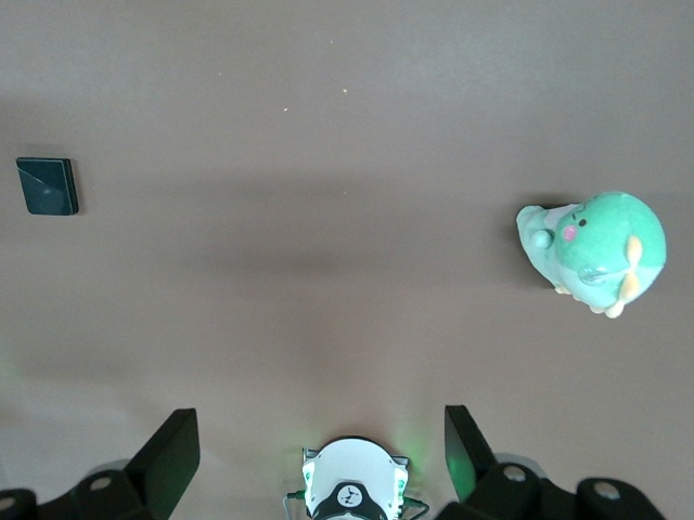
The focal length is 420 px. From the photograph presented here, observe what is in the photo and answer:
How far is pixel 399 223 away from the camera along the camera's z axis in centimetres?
60.1

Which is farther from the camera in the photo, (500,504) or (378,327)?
(378,327)

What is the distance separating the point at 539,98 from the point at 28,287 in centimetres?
83.0

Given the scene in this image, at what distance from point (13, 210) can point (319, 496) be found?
659 millimetres

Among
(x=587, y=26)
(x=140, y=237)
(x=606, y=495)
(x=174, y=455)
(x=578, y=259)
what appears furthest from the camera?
(x=140, y=237)

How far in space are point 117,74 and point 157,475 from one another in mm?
607

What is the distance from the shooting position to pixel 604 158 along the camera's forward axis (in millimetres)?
548

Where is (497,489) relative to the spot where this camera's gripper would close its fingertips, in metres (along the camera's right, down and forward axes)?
(0.046, -0.006, -0.065)

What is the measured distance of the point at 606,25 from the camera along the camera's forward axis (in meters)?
0.50

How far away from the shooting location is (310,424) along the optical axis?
73.3 centimetres

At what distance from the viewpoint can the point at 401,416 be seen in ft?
2.33

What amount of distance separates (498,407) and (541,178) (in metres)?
0.38

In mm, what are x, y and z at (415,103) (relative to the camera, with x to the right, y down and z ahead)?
(86, -207, 546)

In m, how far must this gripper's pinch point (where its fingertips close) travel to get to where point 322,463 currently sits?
0.63

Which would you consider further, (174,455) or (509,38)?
(509,38)

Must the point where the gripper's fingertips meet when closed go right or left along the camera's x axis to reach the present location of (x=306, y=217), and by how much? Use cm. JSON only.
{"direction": "left", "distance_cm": 5.2}

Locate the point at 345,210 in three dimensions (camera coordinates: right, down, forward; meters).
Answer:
(-0.006, -0.073, 0.602)

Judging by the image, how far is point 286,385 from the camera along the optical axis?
71.0 cm

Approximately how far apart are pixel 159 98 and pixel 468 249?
48.1 cm

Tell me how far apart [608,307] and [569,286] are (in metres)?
0.04

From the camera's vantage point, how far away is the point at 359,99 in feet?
1.81

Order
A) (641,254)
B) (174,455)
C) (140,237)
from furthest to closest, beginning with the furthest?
1. (140,237)
2. (641,254)
3. (174,455)

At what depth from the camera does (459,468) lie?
132mm

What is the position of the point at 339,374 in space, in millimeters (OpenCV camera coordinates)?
(-16, 186, 694)

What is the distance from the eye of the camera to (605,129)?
1.759 ft

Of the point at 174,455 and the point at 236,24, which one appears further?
the point at 236,24

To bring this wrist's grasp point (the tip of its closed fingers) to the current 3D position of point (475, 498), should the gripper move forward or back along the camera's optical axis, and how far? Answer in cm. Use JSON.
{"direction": "back", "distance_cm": 6.8}
